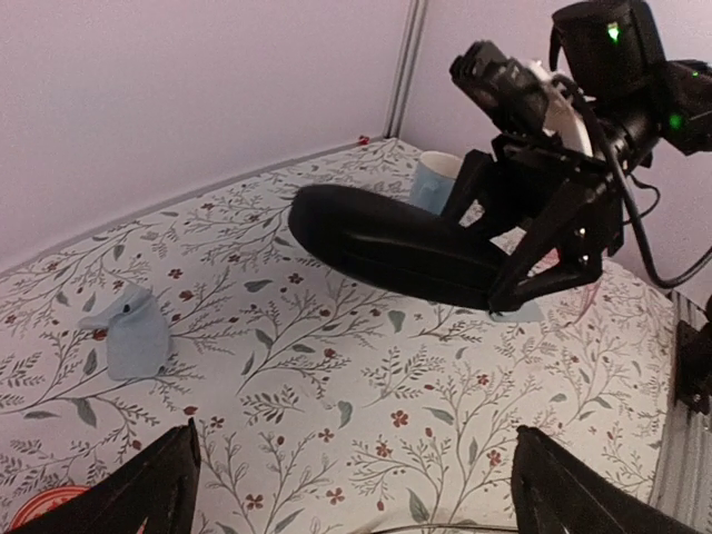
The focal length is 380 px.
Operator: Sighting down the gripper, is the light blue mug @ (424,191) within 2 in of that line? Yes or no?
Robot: no
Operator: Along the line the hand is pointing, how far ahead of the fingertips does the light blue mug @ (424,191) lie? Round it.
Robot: 16 in in the pointing direction.
